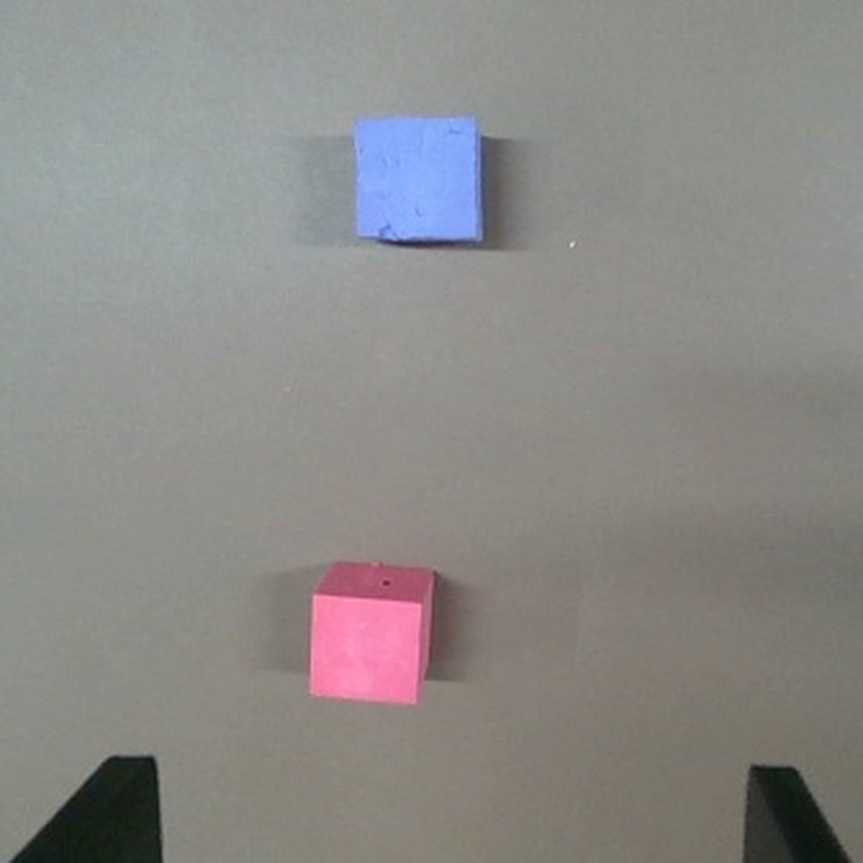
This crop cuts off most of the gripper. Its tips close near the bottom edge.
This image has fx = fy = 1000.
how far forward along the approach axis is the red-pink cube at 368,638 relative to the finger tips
~37 centimeters
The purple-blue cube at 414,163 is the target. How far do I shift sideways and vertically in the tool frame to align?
left: 4 centimeters / up: 17 centimeters
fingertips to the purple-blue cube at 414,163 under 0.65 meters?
yes
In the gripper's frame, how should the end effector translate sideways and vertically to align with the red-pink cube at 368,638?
left: 7 centimeters / down: 8 centimeters
